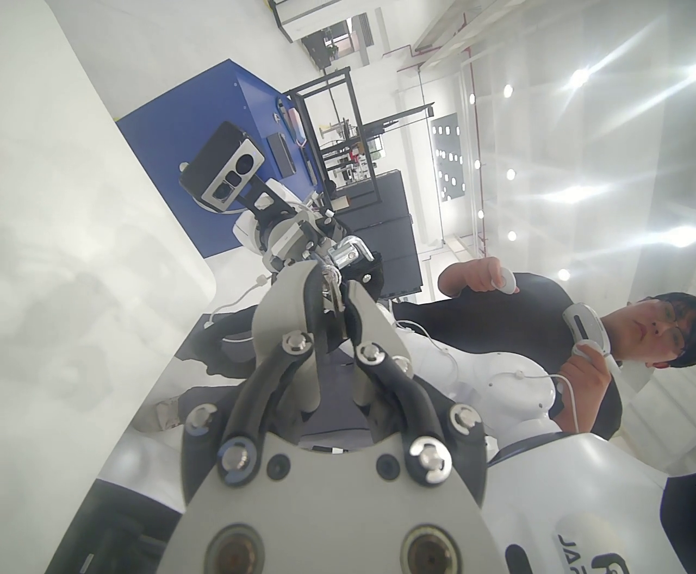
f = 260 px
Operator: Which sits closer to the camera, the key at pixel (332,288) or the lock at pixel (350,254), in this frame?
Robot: It's the key.
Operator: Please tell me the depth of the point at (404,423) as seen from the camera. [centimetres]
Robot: The point at (404,423) sits about 6.9 cm away.
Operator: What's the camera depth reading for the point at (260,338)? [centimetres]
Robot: Its depth is about 10.5 cm.
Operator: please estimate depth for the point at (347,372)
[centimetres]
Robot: 72.7 cm or so.
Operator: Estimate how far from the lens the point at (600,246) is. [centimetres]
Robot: 398.5 cm.
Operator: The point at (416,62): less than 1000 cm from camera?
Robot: Yes
